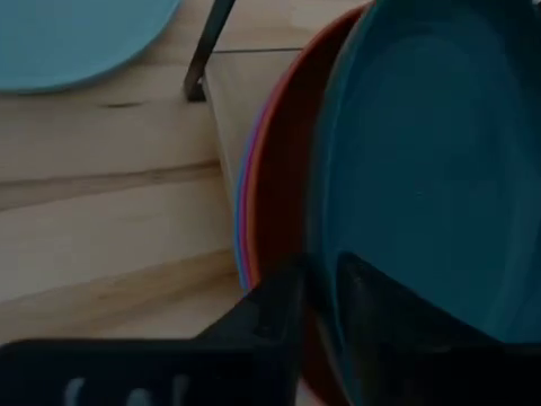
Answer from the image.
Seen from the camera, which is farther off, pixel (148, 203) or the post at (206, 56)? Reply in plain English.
Pixel (148, 203) is deeper.
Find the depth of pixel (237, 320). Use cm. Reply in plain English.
6.5 centimetres.
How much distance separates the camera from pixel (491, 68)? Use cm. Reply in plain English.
Somewhere near 17.9 centimetres.
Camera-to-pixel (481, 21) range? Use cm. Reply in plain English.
16.6 centimetres.
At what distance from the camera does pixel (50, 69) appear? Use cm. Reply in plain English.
Estimated at 18.4 centimetres.
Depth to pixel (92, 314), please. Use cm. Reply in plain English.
It's roughly 19.2 centimetres from the lens.
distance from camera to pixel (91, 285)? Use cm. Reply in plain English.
Maybe 19.3 centimetres.
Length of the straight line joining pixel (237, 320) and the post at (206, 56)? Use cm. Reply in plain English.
approx 13.8 centimetres
